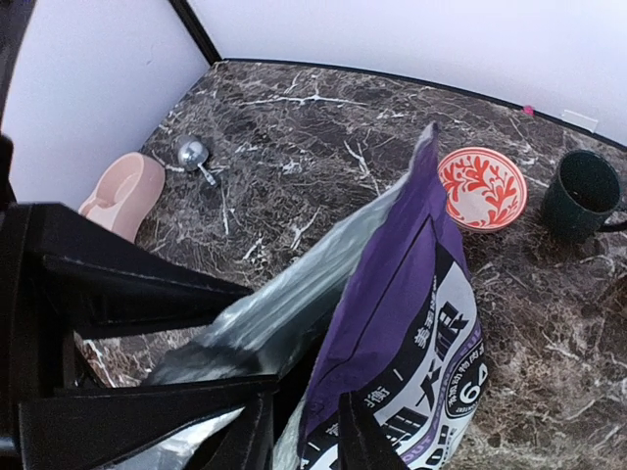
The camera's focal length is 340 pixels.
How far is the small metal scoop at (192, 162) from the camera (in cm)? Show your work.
Physical size ≈ 5.1 cm
Opposite edges: (181, 166), (208, 158)
Size in pixels = sqrt((208 - 181)^2 + (166 - 158)^2) = 28 px
Distance from the camera = focal length * physical size / size in pixels = 340 * 5.1 / 28 = 61.9 cm
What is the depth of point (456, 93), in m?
0.49
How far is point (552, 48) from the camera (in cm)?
34.1
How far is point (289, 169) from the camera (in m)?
0.52
